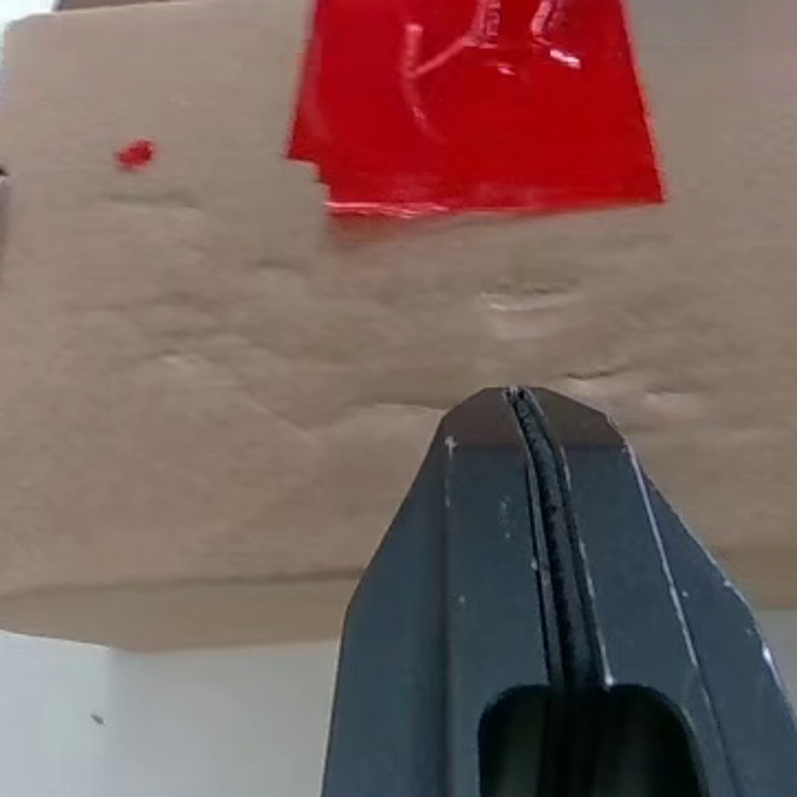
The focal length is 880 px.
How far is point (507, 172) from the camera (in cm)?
11.6
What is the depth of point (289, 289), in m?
0.112
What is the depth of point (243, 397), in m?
0.107
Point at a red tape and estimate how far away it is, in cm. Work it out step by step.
Position in the image: (459, 93)
Edge pixels: (298, 107), (634, 79)
Span in pixels = sqrt((634 - 298)**2 + (107 - 79)**2) = 337 px
True span ~ 4.7 cm
Distance = focal length * true span / span in pixels = 880 * 4.7 / 337 = 12.3 cm
